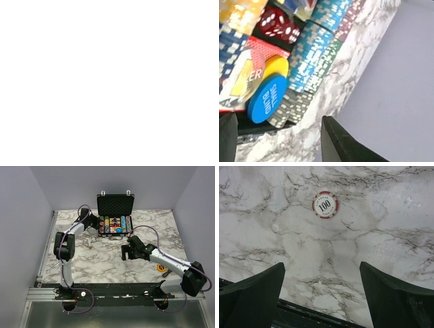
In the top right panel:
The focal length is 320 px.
- distance from camera to the red card box at (260, 48): 25.1 cm
- point (223, 70) / the blue disc at (268, 96) distance: 9.8 cm
- depth to the blue disc at (268, 96): 28.0 cm
